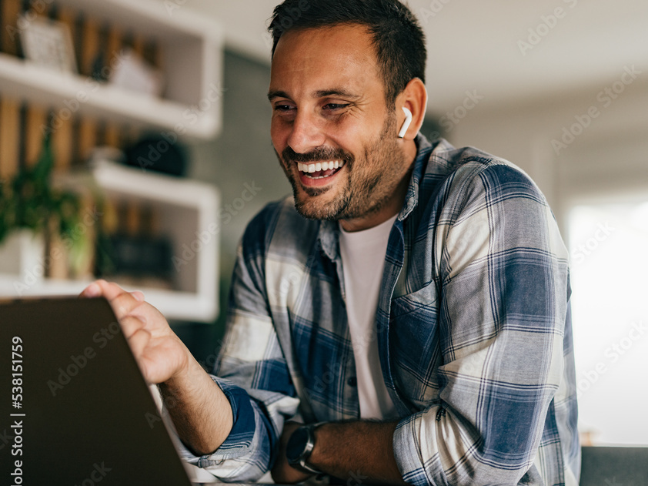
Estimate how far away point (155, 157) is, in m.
2.977
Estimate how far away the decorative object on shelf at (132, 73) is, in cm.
293.4
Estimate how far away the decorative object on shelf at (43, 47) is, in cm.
259.0
